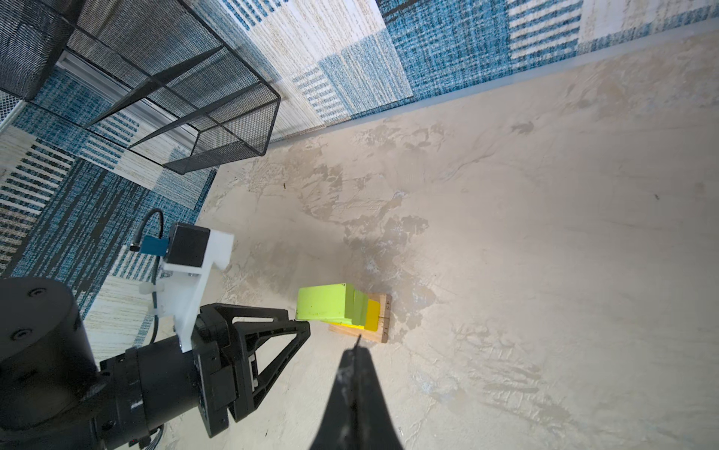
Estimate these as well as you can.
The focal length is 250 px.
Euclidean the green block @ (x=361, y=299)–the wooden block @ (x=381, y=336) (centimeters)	5.5
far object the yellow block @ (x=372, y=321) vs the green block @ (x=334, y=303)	yellow block
